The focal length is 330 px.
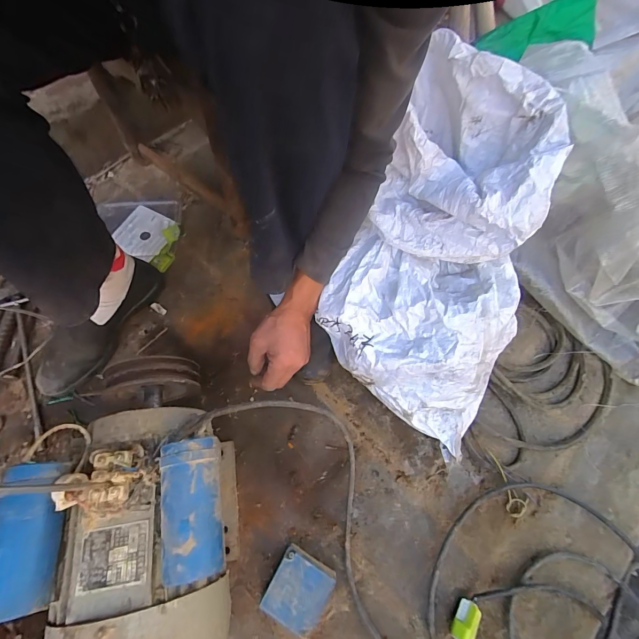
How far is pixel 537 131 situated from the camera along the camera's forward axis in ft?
1.35

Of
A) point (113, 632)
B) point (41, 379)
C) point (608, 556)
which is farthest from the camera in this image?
point (41, 379)

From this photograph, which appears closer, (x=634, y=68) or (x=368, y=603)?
(x=368, y=603)

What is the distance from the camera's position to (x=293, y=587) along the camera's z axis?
41.5 cm

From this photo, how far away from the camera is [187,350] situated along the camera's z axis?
59.4 cm

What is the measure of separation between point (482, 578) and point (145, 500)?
17.62 inches

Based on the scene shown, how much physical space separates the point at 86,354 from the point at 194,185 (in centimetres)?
39.9

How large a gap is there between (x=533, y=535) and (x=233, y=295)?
61.6cm

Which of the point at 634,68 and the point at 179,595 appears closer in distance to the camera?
the point at 179,595

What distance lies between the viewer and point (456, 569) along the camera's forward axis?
0.46 meters

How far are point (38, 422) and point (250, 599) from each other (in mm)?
427

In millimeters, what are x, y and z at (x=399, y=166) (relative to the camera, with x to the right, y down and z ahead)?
(119, -227, 497)

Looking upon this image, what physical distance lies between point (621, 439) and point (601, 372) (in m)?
0.11

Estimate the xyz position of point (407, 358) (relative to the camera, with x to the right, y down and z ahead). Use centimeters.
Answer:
(12.1, 5.3, 45.9)

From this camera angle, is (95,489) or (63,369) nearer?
(95,489)

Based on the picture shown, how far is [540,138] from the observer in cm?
40.3

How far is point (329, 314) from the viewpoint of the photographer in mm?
495

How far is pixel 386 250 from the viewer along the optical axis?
1.624ft

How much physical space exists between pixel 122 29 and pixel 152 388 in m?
0.46

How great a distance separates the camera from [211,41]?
0.20 metres

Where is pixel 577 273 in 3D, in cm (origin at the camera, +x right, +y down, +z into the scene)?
(42.8, -7.6, 55.5)

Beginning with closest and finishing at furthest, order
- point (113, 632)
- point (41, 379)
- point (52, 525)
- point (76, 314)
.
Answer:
point (113, 632)
point (52, 525)
point (76, 314)
point (41, 379)

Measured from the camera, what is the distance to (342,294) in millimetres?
496
